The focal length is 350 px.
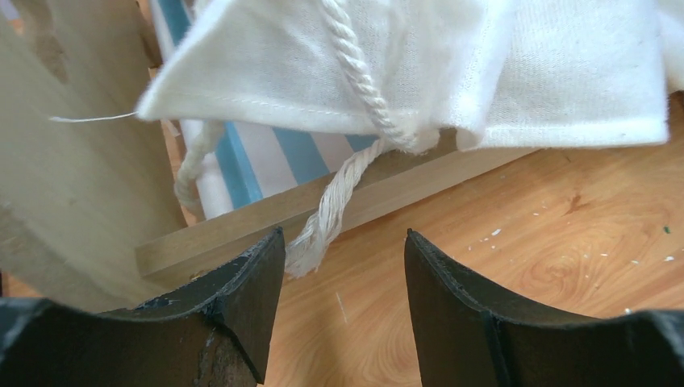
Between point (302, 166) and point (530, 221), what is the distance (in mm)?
192

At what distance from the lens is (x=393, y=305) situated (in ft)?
0.797

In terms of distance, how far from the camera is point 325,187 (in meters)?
0.144

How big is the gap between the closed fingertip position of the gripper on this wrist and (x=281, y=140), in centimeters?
7.9

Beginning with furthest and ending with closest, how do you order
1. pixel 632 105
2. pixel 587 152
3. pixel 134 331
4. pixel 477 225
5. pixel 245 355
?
1. pixel 587 152
2. pixel 477 225
3. pixel 632 105
4. pixel 245 355
5. pixel 134 331

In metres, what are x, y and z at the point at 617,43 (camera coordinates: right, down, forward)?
(0.086, -0.049, 0.110)

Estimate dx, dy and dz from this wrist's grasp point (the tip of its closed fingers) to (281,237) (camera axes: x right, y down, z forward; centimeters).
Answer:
(-2.5, -0.1, -1.1)

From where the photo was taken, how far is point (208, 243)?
13.5 cm

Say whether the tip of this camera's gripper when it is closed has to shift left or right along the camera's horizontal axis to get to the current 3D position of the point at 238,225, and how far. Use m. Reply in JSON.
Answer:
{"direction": "left", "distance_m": 0.043}

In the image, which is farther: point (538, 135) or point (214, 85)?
point (538, 135)

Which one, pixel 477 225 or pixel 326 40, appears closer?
pixel 326 40

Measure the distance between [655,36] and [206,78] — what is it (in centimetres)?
13.9

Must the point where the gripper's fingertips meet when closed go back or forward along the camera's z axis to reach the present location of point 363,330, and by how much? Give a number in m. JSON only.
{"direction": "forward", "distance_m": 0.085}

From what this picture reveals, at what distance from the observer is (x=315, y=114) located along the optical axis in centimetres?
10.5

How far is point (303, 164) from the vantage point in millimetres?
193

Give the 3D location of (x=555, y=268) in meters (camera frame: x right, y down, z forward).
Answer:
(0.152, 0.053, 0.254)

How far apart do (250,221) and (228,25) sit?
77 mm

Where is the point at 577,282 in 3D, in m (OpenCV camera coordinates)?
(0.165, 0.062, 0.249)

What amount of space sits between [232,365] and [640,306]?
281 millimetres

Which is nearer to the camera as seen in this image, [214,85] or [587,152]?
[214,85]

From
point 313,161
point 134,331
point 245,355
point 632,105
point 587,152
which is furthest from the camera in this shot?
point 587,152

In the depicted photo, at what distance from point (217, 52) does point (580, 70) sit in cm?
10.9

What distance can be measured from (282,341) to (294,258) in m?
0.114

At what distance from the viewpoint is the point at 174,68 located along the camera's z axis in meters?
0.081

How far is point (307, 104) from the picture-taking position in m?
0.103

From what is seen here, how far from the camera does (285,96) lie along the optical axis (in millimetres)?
101

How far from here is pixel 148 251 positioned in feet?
0.444
